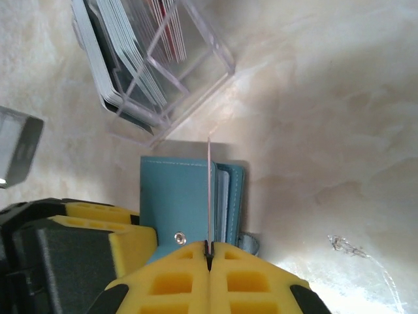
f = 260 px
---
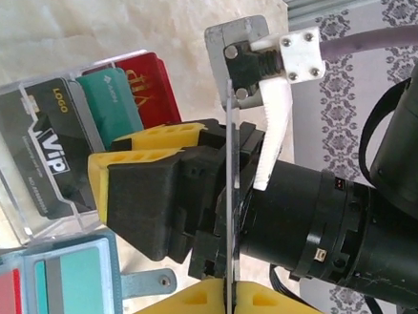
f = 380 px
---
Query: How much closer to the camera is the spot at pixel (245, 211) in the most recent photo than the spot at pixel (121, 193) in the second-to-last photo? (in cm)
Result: 5.2 cm
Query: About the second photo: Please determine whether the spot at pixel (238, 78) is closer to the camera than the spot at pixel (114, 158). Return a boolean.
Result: true
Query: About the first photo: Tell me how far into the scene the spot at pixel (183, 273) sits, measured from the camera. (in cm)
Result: 7.0 cm
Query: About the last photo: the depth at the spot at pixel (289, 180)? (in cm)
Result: 19.4 cm
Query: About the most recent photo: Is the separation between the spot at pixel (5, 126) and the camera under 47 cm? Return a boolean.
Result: true
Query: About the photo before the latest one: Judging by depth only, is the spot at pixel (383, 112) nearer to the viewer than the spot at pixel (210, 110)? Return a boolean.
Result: true
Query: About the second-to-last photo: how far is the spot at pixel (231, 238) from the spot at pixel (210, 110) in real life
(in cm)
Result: 8.2 cm
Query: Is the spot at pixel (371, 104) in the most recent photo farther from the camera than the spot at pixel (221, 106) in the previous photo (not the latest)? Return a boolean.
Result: true
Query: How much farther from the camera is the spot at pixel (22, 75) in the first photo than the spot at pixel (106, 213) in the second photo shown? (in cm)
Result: 20.8 cm
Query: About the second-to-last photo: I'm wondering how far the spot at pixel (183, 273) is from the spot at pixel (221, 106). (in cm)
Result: 11.6 cm
